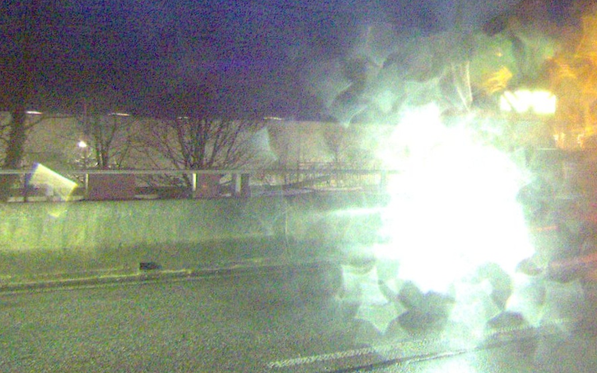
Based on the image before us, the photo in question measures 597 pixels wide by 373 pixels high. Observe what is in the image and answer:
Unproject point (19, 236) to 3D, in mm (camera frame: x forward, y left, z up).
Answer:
(7412, 2984, -501)

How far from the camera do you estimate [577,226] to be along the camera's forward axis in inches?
270

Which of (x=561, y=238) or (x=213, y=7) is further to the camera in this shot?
(x=213, y=7)

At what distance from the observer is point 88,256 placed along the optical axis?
762cm

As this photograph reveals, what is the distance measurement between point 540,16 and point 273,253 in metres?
21.2

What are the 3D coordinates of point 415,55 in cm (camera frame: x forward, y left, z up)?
(2574, -465, 499)

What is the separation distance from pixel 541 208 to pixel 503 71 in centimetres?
2639

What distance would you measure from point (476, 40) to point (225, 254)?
68.8 ft

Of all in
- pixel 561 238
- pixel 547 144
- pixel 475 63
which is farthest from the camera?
pixel 547 144

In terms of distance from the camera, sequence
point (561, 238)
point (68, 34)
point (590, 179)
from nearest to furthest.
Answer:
1. point (561, 238)
2. point (590, 179)
3. point (68, 34)

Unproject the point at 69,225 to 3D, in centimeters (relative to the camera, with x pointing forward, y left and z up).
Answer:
(762, 253, -41)

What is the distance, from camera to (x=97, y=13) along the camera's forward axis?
32.9 m

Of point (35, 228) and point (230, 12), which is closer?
point (35, 228)

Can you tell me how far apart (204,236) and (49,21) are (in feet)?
88.5

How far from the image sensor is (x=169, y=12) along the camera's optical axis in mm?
31180

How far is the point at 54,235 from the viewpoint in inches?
298

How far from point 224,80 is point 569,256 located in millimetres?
24991

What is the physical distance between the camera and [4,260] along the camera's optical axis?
23.9 ft

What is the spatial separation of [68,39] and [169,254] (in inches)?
1008

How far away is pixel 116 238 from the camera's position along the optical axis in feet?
25.7

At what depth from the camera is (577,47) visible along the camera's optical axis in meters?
22.3

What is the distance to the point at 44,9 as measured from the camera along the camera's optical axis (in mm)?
29325
